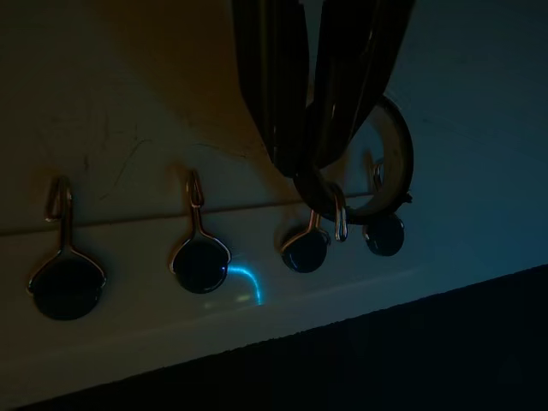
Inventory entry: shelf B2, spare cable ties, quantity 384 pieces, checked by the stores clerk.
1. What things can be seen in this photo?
A dark gripper, a ring, a row of hooks with round dark bases, and a pale surface with a glowing blue streak are in view.
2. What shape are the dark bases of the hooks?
Round, like discs
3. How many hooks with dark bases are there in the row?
Four hooks
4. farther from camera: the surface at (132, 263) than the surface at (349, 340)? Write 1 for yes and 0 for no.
0
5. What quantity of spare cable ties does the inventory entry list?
The entry lists 384 pieces of spare cable ties.
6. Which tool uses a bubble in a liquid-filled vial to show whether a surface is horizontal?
A spirit level uses a bubble in a vial to show whether a surface is horizontal.
